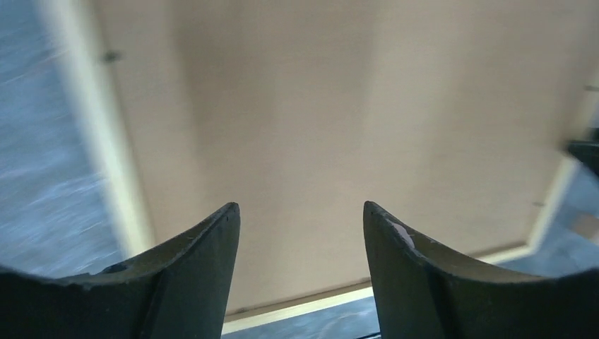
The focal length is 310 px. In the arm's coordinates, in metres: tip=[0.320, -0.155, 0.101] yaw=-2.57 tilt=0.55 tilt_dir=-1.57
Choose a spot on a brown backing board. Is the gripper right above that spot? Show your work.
Brown backing board: at (311, 106)
Spot straight below the gripper: (263, 150)
Gap right in the picture ≈ 0.036 m
Gap up in the picture ≈ 0.030 m
Picture right, in the arm's axes = (cos(yaw), sin(yaw)) = (cos(-2.57), sin(-2.57)) = (-0.841, -0.541)
Picture up, in the arm's axes = (-sin(yaw), cos(yaw)) = (0.541, -0.841)
Move = gap right * picture right + gap up * picture up = 0.036 * (-0.841, -0.541) + 0.030 * (0.541, -0.841) = (-0.014, -0.045) m
New position = tip + move = (0.320, -0.155) + (-0.014, -0.045) = (0.306, -0.200) m
Length of the move = sqrt((-0.014)^2 + (-0.045)^2) = 0.047 m
Lined up (within 0.02 m)? 0.047 >= 0.02, so no
